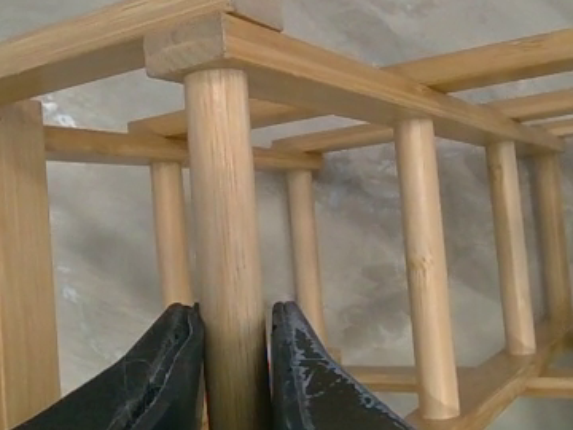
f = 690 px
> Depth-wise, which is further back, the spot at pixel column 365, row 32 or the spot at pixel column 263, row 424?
Between the spot at pixel column 365, row 32 and the spot at pixel column 263, row 424, the more distant from the lens is the spot at pixel column 365, row 32.
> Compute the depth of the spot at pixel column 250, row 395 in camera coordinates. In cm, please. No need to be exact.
The distance between the lens and the spot at pixel column 250, row 395 is 13 centimeters.
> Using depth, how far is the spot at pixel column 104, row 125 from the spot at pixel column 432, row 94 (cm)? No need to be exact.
Between the spot at pixel column 104, row 125 and the spot at pixel column 432, row 94, the distance is 20 centimeters.
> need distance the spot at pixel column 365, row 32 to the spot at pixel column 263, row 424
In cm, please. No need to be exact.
The spot at pixel column 263, row 424 lies at a distance from the spot at pixel column 365, row 32 of about 30 centimeters.
